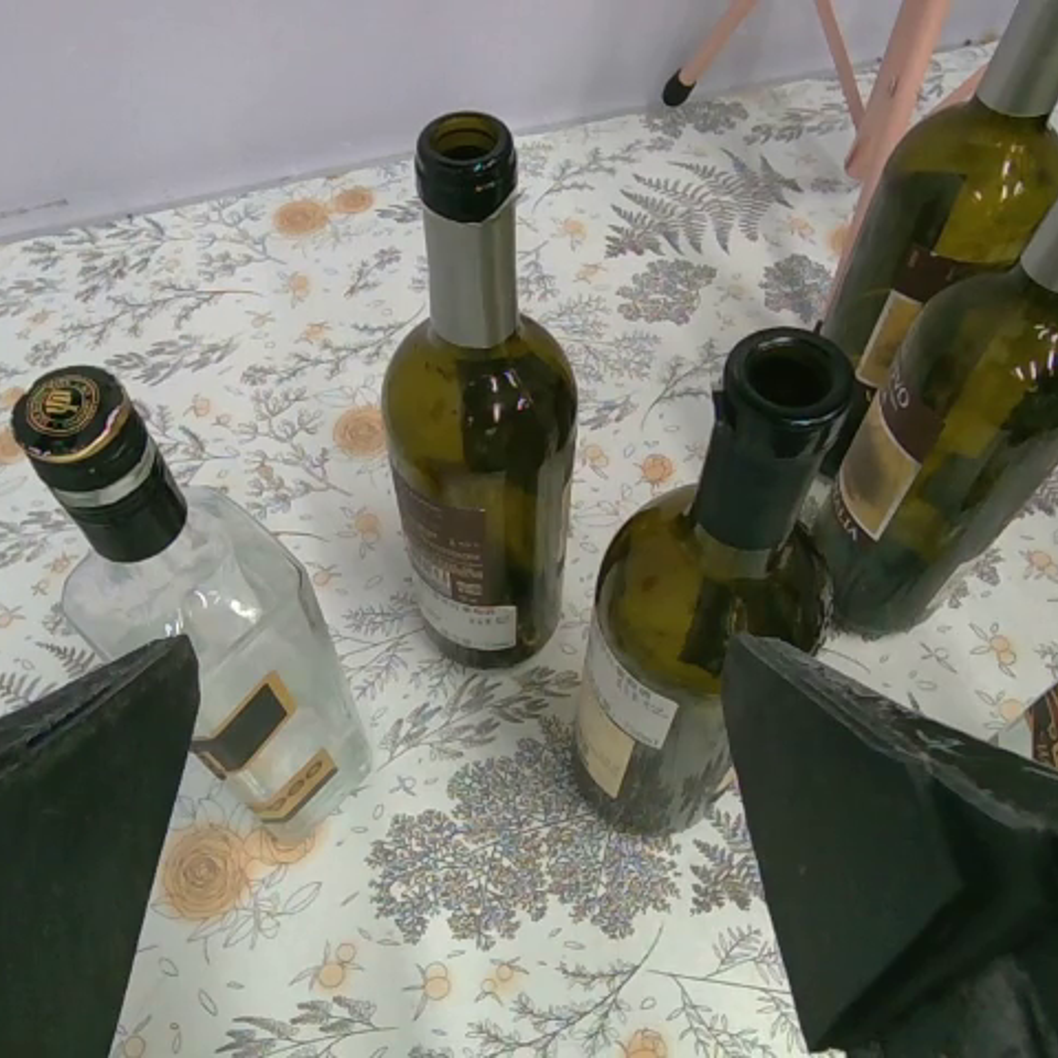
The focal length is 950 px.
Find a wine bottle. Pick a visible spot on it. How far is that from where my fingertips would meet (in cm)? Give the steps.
Where the fingertips would meet: pixel (455, 658), depth: about 14.9 cm
Wine bottle: pixel (715, 574), depth: about 27.1 cm
Ahead = object depth - fingertip depth = 27.1 - 14.9 = 12.2 cm
Right of the fingertips: about 7.2 cm
Down from the fingertips: about -0.9 cm
Distance = sqrt(ahead^2 + right^2 + down^2) = sqrt(12.2^2 + 7.2^2 + (-0.9)^2) = 14.2 cm
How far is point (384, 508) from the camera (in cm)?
54.9
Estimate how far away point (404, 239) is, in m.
0.663
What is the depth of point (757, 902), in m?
0.429
